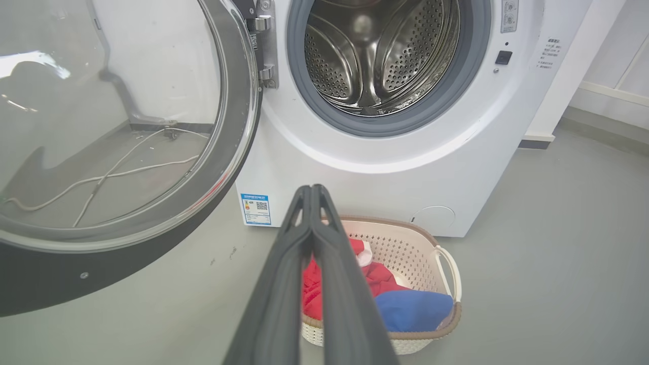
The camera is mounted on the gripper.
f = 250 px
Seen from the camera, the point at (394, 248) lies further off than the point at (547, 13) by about 8.5 inches.
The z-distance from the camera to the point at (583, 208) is 32.7 inches.
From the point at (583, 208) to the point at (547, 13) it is 32.4 inches.
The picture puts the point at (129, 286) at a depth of 22.7 inches.
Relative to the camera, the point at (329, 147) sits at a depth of 21.6 inches.
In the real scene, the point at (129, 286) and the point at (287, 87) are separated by 23.2 inches, point to point.
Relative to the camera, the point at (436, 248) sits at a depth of 19.7 inches.
